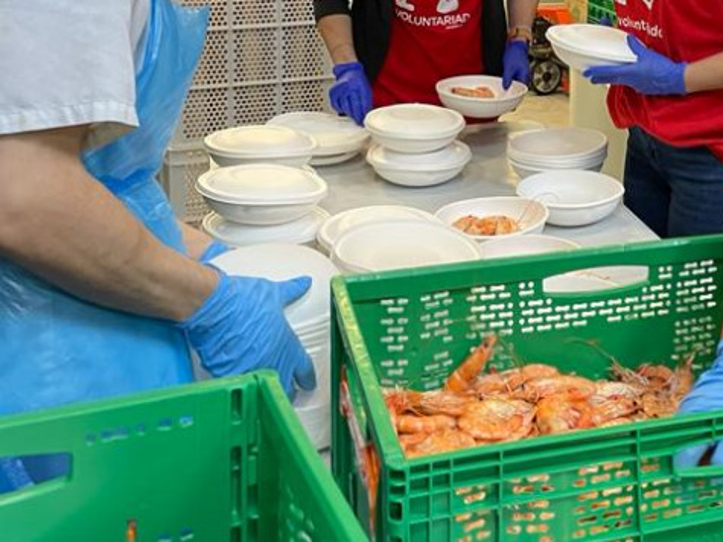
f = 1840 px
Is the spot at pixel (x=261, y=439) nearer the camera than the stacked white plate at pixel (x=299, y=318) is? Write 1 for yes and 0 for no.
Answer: 1
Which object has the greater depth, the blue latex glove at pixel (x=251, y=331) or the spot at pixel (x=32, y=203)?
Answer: blue latex glove at pixel (x=251, y=331)
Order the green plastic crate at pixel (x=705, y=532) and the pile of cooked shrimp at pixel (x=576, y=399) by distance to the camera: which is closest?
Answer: green plastic crate
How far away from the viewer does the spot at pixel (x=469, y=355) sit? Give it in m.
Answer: 2.029
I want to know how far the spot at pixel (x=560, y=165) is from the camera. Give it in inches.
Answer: 117.7
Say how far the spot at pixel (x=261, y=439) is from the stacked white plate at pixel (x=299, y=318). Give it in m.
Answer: 0.626
